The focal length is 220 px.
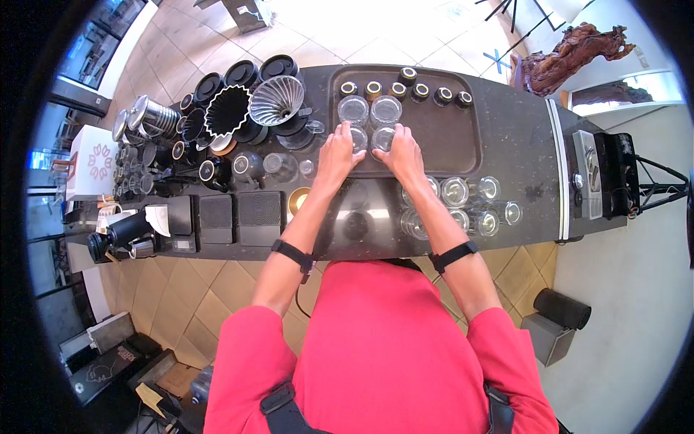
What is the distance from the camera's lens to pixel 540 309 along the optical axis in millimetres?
1468

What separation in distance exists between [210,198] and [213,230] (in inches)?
4.00

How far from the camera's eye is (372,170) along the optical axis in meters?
0.610

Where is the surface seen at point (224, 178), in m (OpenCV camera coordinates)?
(-0.435, -0.125, 0.579)

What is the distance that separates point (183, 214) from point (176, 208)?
49 mm

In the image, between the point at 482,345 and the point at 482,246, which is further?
the point at 482,246

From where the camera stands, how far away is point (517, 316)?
1.591 m

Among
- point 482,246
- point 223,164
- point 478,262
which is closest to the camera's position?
point 478,262

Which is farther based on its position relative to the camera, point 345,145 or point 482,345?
point 345,145

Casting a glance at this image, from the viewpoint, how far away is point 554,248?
1.643 metres

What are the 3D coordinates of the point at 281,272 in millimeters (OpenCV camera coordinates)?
(-133, 84, 328)

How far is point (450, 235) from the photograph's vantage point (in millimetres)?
367

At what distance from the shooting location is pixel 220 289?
146.1cm

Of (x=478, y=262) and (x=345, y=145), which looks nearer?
(x=478, y=262)

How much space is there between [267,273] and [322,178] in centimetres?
20.2

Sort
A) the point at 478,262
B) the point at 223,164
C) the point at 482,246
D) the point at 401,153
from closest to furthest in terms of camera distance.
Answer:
the point at 478,262 → the point at 401,153 → the point at 223,164 → the point at 482,246

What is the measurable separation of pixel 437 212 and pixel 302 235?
0.237 m

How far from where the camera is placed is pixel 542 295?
1.449 meters

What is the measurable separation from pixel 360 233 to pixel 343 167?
0.851 m

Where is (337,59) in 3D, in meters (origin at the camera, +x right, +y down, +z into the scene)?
(-0.224, -1.259, 1.414)

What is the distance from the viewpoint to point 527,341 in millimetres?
233

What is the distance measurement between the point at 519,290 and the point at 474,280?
6.189ft

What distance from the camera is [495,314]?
27.8 centimetres
